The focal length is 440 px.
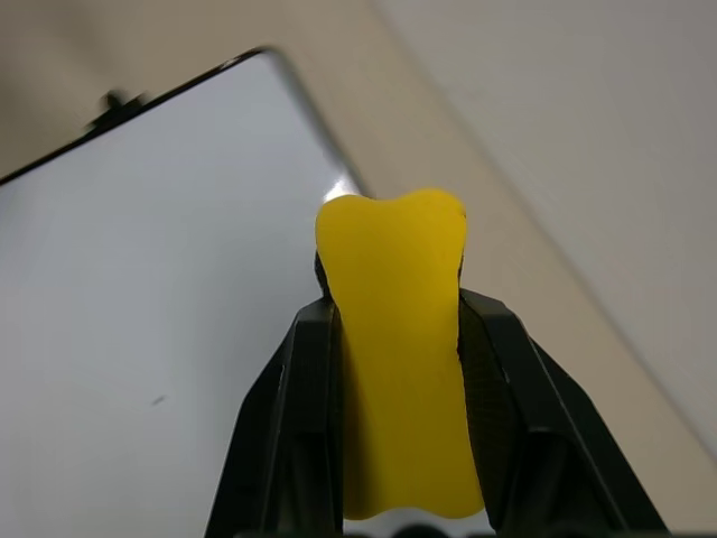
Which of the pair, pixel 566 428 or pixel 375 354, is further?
pixel 375 354

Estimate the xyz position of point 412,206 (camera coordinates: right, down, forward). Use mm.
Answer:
(13, -13, 94)

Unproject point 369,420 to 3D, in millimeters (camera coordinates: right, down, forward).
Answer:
(3, 29, 84)

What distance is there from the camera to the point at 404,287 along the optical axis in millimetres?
89

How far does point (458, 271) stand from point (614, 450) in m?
0.044

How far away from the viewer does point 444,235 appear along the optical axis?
0.306 feet

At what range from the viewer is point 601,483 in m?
0.056

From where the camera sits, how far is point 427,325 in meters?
0.088

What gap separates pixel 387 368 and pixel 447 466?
22 millimetres

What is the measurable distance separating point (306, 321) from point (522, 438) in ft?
0.130

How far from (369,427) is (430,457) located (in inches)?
0.51

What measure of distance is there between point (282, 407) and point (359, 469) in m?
0.028

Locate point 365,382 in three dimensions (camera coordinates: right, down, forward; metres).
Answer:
(0.003, 0.022, 0.086)

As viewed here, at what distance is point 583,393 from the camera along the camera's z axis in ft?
0.220

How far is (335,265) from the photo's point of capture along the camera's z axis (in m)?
0.091

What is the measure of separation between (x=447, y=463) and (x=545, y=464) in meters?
0.025

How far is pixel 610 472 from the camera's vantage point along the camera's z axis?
0.058 meters

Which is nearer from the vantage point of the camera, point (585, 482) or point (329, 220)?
point (585, 482)

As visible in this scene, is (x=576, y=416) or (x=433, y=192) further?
(x=433, y=192)

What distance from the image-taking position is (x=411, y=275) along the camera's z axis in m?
0.090

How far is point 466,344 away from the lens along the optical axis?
0.086 m
